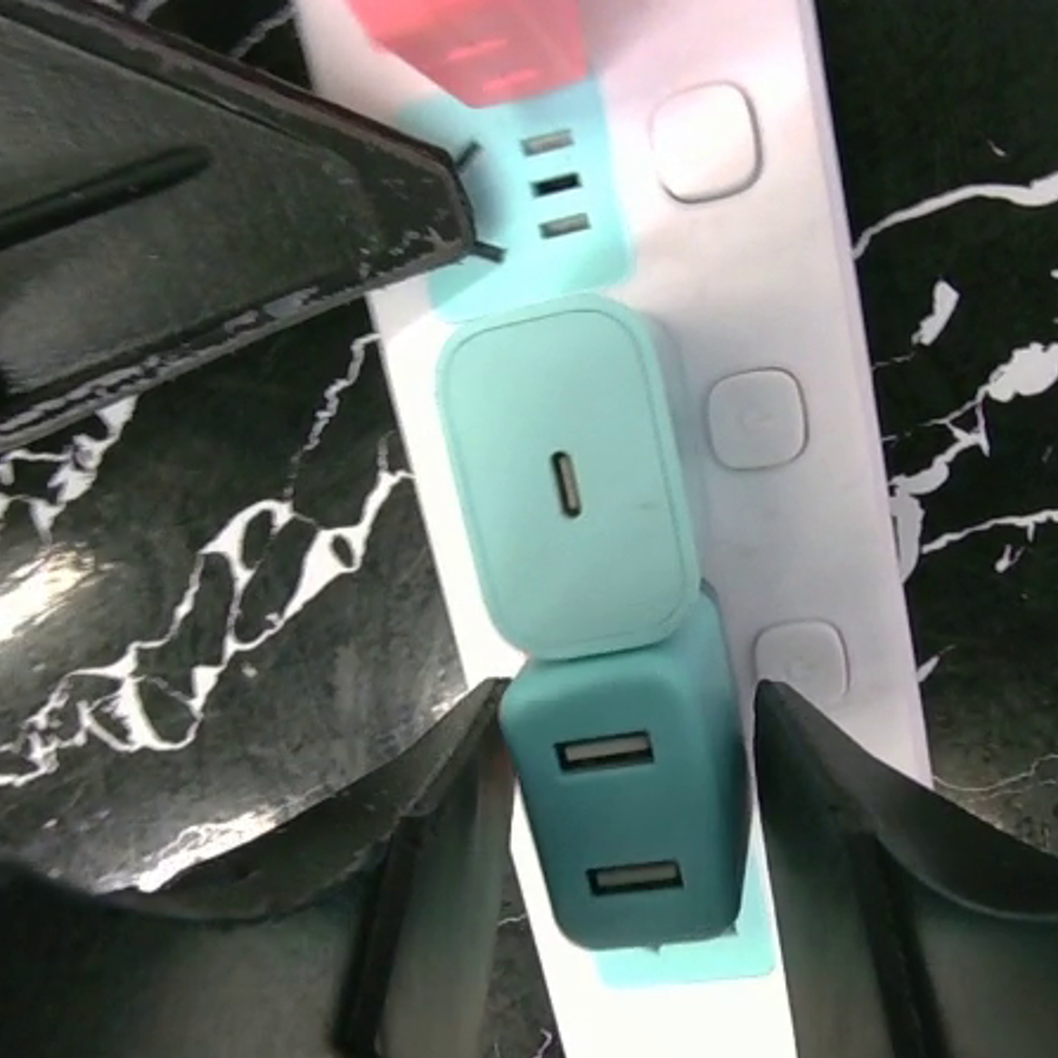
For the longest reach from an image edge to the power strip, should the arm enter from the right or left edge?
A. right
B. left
B.
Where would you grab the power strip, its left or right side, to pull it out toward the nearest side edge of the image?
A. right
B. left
A.
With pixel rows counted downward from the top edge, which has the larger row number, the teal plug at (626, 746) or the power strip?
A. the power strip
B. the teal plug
B.
